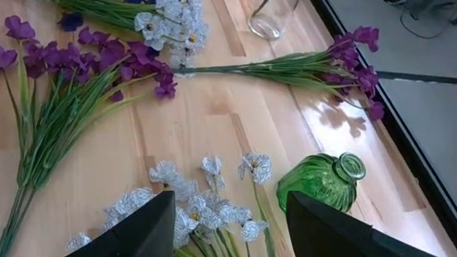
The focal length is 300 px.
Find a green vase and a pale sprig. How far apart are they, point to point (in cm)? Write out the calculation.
Green vase: at (323, 181), depth ≈ 27.4 cm
Pale sprig: at (193, 213), depth ≈ 23.2 cm
Gap across the image ≈ 11.8 cm
Depth gap = 27.4 - 23.2 = 4.2 cm
Straight-line distance = sqrt(gap across the image^2 + depth gap^2) = sqrt(11.8^2 + 4.2^2) = 12.5 cm
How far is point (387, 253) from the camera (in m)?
0.06
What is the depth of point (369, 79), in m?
0.43
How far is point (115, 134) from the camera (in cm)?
29.7
